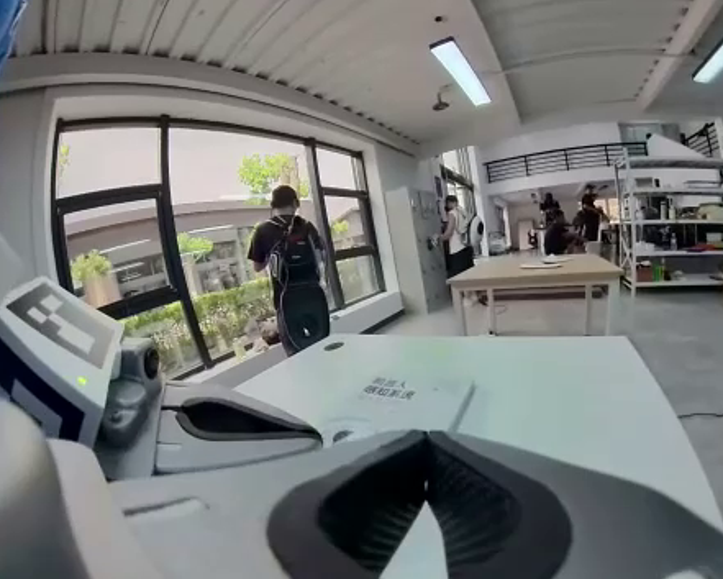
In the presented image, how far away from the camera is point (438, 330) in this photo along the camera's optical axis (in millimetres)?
2883

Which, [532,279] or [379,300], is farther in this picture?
[379,300]

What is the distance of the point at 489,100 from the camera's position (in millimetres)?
2169

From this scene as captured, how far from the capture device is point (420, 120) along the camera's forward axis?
3411mm

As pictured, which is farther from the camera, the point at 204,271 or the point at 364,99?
the point at 364,99

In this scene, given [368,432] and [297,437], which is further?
[368,432]

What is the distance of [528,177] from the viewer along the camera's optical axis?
456.1 centimetres

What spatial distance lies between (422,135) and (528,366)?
470.0cm

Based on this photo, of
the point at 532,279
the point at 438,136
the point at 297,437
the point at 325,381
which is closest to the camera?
the point at 297,437

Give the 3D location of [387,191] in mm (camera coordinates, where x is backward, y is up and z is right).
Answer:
(-3774, 1542, 365)

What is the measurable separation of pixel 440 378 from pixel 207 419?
0.338m

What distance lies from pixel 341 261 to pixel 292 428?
3.404 metres

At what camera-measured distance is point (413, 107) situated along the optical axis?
3.028 m

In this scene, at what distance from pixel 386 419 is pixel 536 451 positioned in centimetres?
19.7

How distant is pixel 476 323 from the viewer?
2.766 meters

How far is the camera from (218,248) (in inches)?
93.36

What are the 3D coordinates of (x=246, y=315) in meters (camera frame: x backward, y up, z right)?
(-2.549, -0.252, -1.187)

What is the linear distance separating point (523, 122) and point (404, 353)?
4.492m

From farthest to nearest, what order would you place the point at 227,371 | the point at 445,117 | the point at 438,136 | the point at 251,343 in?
1. the point at 438,136
2. the point at 445,117
3. the point at 251,343
4. the point at 227,371

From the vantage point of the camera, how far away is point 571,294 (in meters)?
2.852

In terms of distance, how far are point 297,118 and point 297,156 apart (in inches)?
19.99

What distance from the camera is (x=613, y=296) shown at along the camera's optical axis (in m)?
0.841

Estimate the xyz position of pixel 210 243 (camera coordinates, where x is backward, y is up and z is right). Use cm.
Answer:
(-230.9, 44.4, -144.7)
